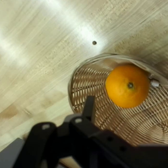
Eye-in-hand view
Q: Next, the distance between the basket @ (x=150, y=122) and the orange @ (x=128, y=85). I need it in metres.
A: Around 0.100 metres.
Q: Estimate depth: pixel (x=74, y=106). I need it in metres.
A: Around 0.263 metres.
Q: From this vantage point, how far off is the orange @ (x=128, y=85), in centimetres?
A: Around 20.4 centimetres.
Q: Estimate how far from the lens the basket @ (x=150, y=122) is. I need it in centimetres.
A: Around 26.7 centimetres.
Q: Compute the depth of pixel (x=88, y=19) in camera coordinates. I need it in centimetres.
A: Around 24.8 centimetres.
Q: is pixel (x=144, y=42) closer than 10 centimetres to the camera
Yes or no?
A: No.
